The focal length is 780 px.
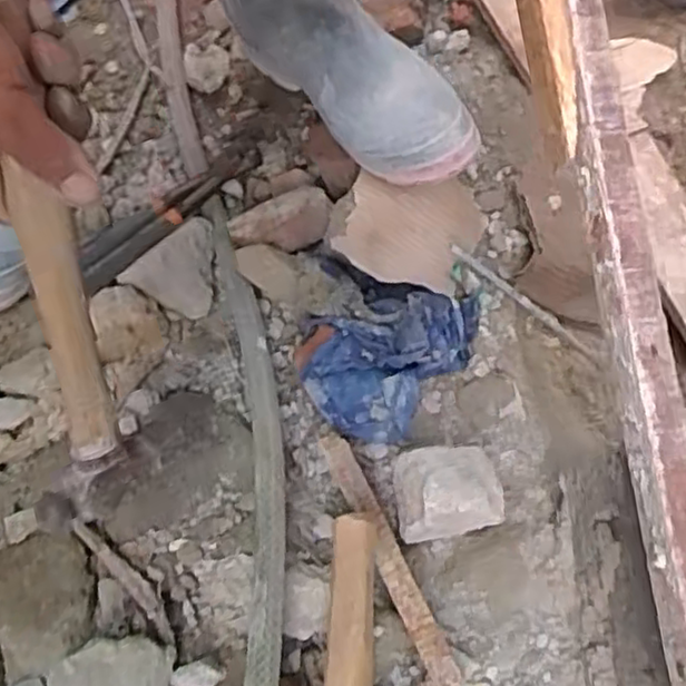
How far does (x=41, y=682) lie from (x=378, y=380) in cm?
30.4

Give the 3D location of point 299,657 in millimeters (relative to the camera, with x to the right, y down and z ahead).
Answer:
(-30, 216, 537)

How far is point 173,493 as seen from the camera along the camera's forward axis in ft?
1.857

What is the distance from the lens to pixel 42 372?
24.38 inches

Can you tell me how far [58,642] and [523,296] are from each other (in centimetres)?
45.9

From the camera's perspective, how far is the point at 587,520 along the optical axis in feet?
1.686

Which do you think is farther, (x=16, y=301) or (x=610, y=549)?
(x=16, y=301)

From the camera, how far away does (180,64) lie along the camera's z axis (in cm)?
77.5

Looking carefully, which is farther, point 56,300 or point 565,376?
point 565,376

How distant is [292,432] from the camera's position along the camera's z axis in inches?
23.56

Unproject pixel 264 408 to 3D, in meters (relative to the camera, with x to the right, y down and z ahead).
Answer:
(-0.058, 0.048, 0.579)

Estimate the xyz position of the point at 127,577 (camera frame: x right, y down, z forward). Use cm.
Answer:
(-14.8, 16.1, 53.8)

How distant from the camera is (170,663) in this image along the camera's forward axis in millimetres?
514

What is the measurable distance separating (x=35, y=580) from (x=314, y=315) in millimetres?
271

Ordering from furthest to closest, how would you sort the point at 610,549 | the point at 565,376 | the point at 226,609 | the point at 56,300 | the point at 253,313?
1. the point at 565,376
2. the point at 253,313
3. the point at 226,609
4. the point at 610,549
5. the point at 56,300

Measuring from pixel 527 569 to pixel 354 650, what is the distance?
14.4 cm

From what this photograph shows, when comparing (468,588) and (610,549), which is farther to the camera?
(468,588)

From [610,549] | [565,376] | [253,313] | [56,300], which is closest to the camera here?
[56,300]

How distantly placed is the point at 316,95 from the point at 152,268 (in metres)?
0.194

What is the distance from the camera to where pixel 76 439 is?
1.426 ft

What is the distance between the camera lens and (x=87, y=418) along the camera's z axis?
0.434 metres

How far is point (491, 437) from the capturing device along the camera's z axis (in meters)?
0.621

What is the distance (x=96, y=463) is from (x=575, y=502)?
0.316 metres
